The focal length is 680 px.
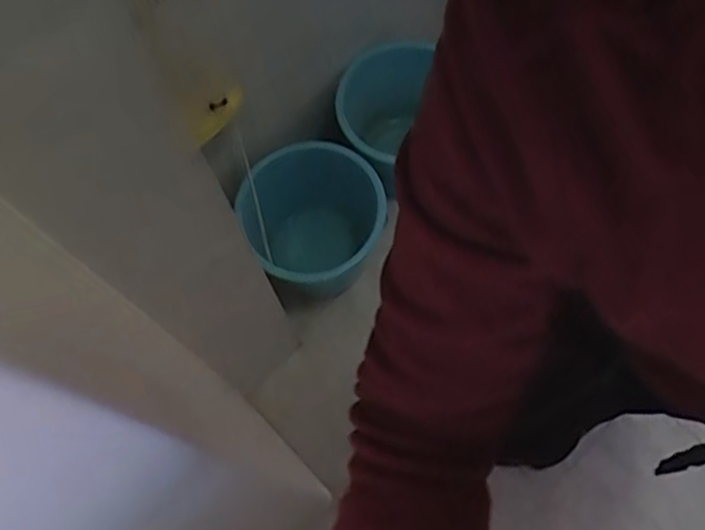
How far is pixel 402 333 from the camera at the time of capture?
0.374 metres

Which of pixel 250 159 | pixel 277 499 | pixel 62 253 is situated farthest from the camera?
pixel 250 159

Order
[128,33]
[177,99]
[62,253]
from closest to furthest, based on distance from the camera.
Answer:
[128,33] → [62,253] → [177,99]

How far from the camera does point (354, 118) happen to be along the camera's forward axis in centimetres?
158.0

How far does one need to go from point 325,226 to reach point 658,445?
83.7 cm

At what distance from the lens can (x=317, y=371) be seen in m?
1.553

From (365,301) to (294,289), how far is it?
22.3 cm

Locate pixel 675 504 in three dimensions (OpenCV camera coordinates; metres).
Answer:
(0.627, 0.464, 1.327)

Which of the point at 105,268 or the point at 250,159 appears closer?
the point at 105,268

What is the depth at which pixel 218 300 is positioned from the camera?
1.305 metres

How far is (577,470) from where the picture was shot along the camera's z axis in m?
1.336

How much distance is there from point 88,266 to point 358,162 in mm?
722

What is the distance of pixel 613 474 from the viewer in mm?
1343

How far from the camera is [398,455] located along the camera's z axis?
1.268ft

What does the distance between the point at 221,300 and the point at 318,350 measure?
12.52 inches

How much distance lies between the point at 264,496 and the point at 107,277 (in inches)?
20.11

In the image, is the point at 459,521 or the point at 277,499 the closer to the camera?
the point at 459,521

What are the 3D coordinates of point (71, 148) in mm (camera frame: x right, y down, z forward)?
(-325, -135, 793)

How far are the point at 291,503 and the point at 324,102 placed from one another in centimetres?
86.6

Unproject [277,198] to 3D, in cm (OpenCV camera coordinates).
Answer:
(-16.6, -14.7, 151.5)

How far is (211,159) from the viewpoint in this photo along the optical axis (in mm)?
1274

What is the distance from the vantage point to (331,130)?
1.663 meters

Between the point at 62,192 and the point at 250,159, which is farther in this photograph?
the point at 250,159
